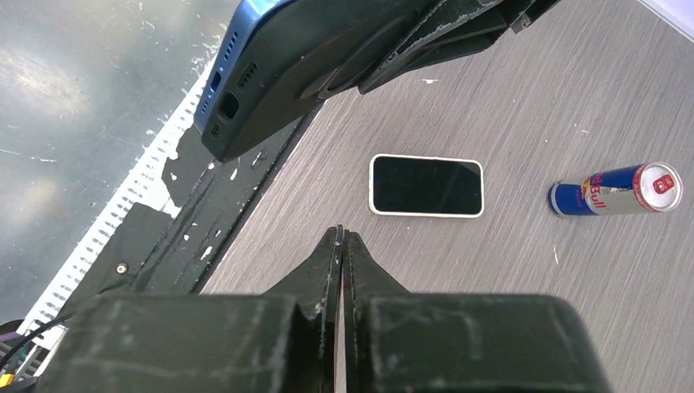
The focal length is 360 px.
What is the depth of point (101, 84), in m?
0.399
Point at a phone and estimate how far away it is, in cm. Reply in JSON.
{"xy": [420, 186], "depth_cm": 44.7}
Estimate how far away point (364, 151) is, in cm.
44.9
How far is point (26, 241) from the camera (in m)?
0.370
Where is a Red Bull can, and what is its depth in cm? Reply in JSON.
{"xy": [639, 188], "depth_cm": 35.7}
